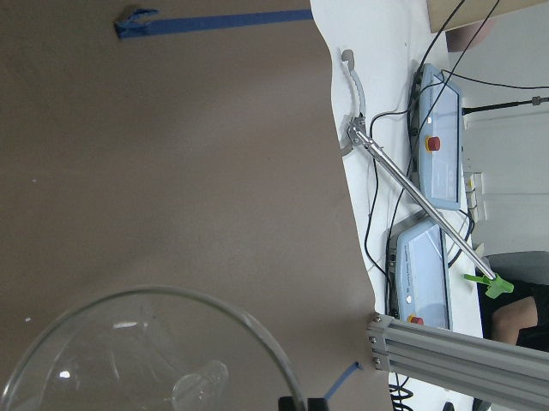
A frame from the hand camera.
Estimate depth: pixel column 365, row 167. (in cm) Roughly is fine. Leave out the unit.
69

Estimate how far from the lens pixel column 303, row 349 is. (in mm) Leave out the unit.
410

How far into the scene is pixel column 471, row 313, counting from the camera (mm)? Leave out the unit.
1119

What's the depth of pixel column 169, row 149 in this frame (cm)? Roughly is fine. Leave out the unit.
29

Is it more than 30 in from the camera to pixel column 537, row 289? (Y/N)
Y

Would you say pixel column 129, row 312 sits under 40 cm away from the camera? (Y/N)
Y

